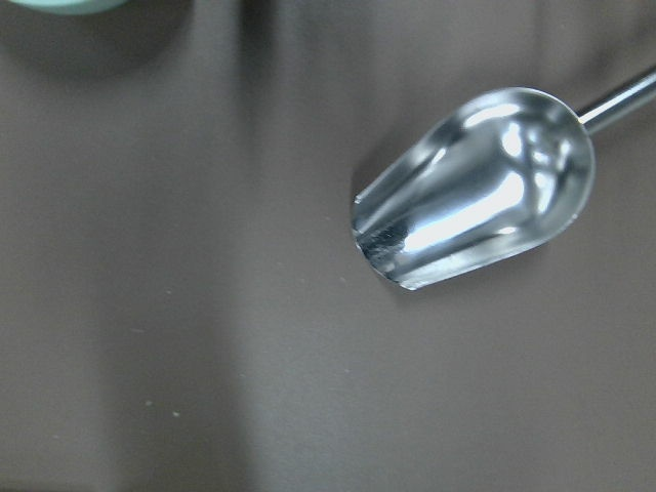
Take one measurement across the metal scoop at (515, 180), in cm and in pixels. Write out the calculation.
Actual size ~ 9.7 cm
Opposite edges: (481, 95), (541, 243)
Apparent size = sqrt((541 - 481)**2 + (243 - 95)**2) = 160 px
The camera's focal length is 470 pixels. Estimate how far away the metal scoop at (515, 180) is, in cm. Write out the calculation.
Depth = focal length * actual size / apparent size = 470 * 9.7 / 160 = 28.5 cm
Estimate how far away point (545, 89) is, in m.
0.320
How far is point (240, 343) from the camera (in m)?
0.318
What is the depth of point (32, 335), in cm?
30.8
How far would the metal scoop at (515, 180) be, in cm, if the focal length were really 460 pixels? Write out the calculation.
Depth = focal length * actual size / apparent size = 460 * 9.7 / 160 = 27.9 cm
